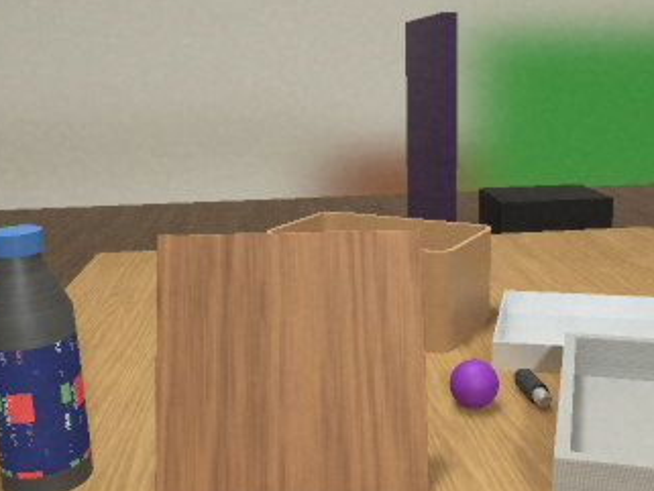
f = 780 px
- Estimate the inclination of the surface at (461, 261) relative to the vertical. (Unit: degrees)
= 0
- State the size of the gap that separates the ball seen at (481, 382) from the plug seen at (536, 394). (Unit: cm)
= 2.3
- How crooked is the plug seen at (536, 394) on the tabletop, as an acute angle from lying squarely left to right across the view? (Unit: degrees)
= 83
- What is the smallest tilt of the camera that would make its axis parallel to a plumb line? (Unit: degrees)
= 76
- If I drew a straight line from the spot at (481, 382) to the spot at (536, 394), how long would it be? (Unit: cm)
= 4.6
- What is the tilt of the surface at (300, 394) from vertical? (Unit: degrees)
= 21
